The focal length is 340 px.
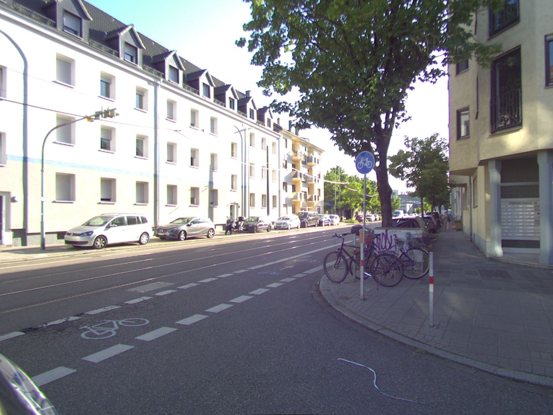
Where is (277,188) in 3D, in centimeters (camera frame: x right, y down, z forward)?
(16, -222, 4151)

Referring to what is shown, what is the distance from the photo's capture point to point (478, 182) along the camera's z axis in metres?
13.0

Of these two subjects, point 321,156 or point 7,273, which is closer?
point 7,273

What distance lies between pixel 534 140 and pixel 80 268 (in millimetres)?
12541

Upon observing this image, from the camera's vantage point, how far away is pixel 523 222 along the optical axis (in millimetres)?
10506

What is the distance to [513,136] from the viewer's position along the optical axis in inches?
346

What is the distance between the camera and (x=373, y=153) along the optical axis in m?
8.72

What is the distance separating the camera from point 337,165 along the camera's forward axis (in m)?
70.0

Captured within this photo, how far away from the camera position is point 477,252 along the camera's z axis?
10652mm

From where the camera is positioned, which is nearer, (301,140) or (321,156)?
(301,140)

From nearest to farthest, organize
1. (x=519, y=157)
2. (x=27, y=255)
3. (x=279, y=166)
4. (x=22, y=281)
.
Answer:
(x=22, y=281)
(x=519, y=157)
(x=27, y=255)
(x=279, y=166)

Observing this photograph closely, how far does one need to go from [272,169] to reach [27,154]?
2666cm

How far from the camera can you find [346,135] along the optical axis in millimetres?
9945

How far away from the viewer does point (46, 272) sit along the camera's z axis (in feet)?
31.3

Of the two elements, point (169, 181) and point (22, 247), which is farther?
point (169, 181)

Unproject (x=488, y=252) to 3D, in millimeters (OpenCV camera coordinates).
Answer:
(6566, 1347, 10394)

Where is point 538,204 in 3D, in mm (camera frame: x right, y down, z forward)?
(8121, -99, 10323)

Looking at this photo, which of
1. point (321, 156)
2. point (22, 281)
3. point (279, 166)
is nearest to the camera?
point (22, 281)

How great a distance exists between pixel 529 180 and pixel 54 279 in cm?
1344

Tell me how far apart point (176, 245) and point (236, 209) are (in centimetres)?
1665

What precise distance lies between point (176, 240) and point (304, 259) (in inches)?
468

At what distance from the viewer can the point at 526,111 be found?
985 centimetres

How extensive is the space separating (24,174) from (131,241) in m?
5.85
